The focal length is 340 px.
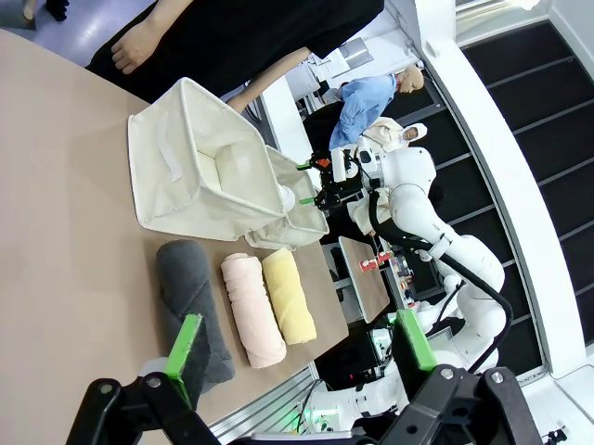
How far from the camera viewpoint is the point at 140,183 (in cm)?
48.8

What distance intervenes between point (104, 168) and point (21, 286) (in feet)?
0.77

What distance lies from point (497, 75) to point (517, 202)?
164.1cm

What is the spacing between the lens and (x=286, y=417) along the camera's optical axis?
34.46 inches

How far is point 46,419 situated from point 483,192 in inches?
172.42

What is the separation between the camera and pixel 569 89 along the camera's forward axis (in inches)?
118.73

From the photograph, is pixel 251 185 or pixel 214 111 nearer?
pixel 214 111

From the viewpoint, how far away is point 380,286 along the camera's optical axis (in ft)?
8.48

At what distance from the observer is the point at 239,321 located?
58.8 centimetres

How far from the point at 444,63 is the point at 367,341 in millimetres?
3604

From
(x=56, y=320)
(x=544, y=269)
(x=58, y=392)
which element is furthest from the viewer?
(x=544, y=269)

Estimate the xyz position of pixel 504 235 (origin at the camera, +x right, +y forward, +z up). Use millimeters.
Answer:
(2567, 3607, -89)

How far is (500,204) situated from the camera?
3538mm

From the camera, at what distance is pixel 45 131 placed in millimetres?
351

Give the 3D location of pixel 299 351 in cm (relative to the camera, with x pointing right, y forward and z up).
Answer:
(0.8, 79.8, -30.8)

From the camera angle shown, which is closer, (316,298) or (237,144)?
(237,144)

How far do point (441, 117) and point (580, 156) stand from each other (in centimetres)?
193.2

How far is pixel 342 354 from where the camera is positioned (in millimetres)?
2030

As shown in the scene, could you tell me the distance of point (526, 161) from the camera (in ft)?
10.84

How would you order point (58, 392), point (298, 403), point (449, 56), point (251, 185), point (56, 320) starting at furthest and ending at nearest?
point (449, 56)
point (298, 403)
point (251, 185)
point (56, 320)
point (58, 392)

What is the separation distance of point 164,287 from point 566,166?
4428 millimetres

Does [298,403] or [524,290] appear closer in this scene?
[298,403]

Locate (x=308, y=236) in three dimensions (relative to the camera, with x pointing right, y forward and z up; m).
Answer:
(0.033, 0.895, -0.024)
